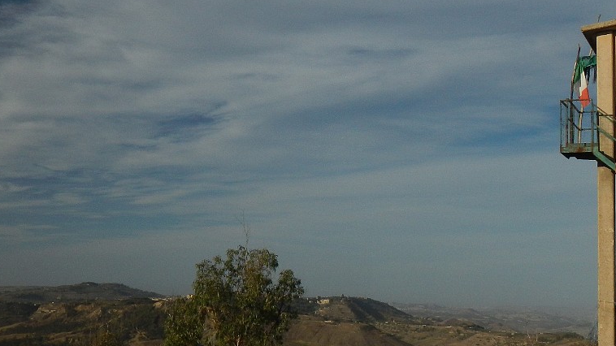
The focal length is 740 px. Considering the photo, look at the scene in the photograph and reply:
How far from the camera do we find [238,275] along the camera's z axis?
2296 centimetres

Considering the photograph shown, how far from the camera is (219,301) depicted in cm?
2276

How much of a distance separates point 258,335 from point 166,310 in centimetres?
854

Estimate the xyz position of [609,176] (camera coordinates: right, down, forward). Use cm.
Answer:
(756, 9, 1821)

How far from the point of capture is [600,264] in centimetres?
1817

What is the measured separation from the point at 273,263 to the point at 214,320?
7.99 ft

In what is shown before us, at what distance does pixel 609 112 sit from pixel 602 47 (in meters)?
1.77

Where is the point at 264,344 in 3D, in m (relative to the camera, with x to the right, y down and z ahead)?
(-1.27, 5.08, 22.32)

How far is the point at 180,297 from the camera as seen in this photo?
2692 centimetres

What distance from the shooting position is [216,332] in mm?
22647

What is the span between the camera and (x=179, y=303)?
1027 inches

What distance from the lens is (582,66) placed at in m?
19.4

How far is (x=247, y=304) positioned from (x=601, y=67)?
1209 centimetres

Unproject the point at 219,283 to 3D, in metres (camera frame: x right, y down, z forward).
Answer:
(-2.69, 3.36, 22.87)

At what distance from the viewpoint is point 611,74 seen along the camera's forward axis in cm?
1844

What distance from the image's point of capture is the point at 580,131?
1845cm

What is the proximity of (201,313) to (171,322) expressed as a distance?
369 cm
